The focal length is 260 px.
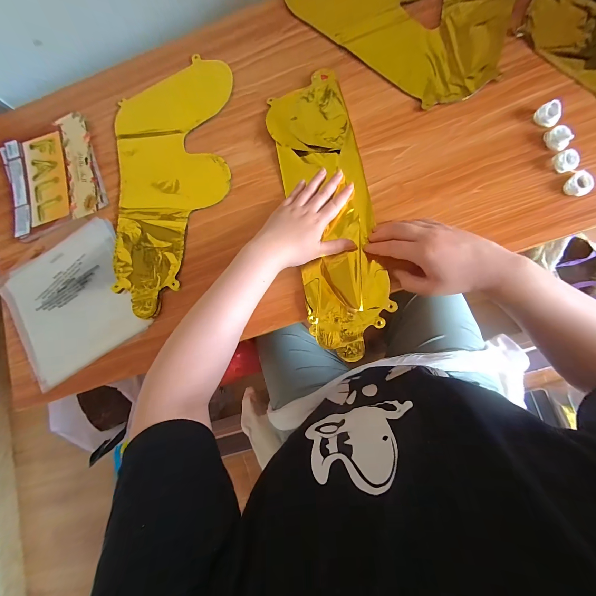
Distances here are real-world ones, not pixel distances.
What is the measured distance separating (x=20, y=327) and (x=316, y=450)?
516 millimetres

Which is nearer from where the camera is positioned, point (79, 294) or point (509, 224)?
point (509, 224)

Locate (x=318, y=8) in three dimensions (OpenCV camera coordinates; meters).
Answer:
(0.035, -0.491, 0.436)

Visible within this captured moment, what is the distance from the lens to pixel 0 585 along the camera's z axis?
108.5cm

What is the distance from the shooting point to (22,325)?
42.4cm

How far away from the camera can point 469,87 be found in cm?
37.8

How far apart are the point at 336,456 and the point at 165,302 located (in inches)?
12.71

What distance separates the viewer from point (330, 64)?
0.413 meters

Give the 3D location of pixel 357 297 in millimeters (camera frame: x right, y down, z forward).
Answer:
(84, -1, 362)

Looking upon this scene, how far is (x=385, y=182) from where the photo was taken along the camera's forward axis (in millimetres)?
385

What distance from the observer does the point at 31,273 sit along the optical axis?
424 mm

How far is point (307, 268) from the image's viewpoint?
38.0 cm

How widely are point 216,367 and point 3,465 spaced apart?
1647 mm

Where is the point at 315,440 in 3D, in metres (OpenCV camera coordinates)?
(0.019, 0.158, 0.285)

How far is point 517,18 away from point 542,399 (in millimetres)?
757

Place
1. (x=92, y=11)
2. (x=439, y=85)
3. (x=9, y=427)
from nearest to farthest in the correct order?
(x=439, y=85)
(x=92, y=11)
(x=9, y=427)

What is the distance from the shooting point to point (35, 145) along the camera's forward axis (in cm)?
45.8

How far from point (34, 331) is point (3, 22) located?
724mm

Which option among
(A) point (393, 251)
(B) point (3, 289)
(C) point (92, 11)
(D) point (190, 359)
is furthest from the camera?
(C) point (92, 11)

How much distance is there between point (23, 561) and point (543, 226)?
218.2 centimetres

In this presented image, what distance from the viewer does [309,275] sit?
0.378 metres

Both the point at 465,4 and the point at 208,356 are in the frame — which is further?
the point at 465,4

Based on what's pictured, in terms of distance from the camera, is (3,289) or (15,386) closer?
(3,289)
